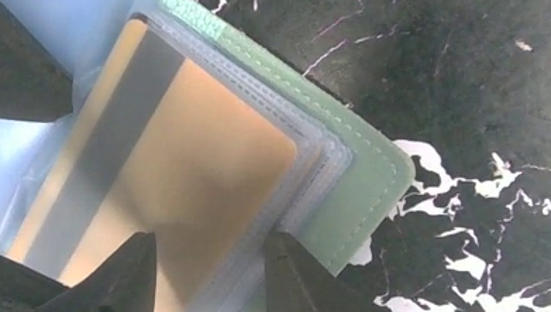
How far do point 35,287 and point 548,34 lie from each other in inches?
4.46

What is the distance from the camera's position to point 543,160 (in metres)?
0.136

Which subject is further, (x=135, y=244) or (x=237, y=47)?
(x=237, y=47)

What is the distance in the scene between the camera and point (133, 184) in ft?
0.533

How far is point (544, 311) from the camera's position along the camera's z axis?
5.63 inches

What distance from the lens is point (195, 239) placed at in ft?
0.523

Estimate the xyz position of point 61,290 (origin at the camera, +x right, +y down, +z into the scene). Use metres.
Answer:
(-0.041, 0.026, 0.114)

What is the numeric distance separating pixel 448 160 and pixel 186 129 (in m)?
0.064

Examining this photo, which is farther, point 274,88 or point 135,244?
point 274,88

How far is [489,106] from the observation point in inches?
5.42

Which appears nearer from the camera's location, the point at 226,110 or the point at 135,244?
the point at 135,244

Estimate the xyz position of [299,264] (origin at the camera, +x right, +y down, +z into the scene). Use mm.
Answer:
(4, 20, 116)

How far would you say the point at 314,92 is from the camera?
148 millimetres

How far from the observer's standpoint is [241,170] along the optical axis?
6.04 inches

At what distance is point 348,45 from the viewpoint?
5.68 inches

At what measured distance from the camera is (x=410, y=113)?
14.3cm

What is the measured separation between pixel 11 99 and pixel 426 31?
0.347 feet

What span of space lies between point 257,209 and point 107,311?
6.9 centimetres

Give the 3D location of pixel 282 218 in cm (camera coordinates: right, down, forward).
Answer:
(0.1, 1.6, 15.4)

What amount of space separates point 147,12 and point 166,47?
0.011 meters

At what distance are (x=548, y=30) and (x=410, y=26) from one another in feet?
0.090
